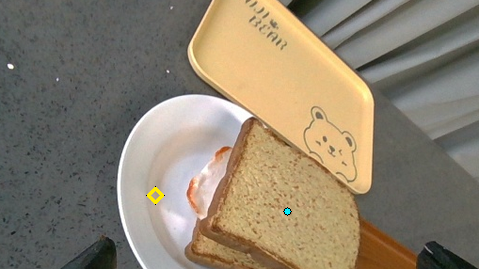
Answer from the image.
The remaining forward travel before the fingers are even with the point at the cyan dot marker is 18 cm.
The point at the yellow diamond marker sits 22 cm from the gripper's fingertips.
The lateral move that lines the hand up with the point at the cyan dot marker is 4 cm right.
